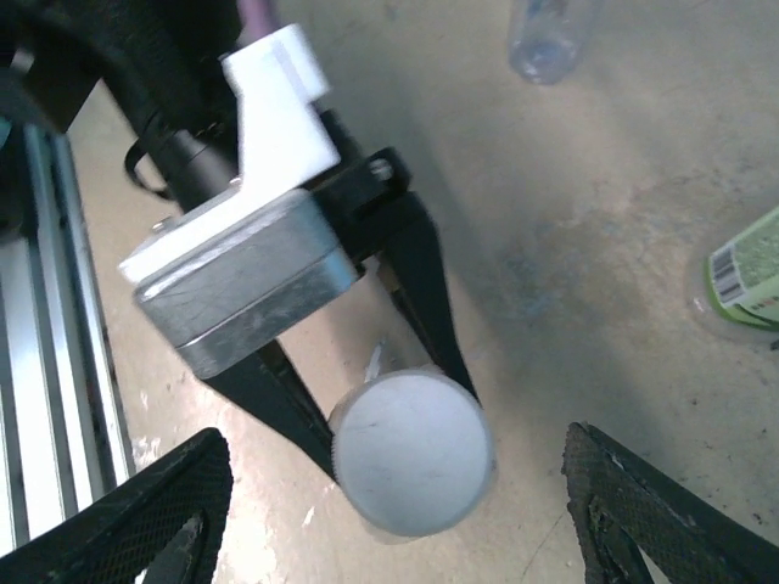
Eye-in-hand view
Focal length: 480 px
Prompt: Estimate the white cap @ x=412, y=444's real width, not how big it looks in the image.
[1] 2.3 cm [2] 0.9 cm [3] 1.4 cm [4] 3.8 cm
Response: 4

Prompt: What's the distance from my viewpoint to the white cap @ x=412, y=444?
[1] 11.5 cm [2] 3.1 cm [3] 6.0 cm
Response: 1

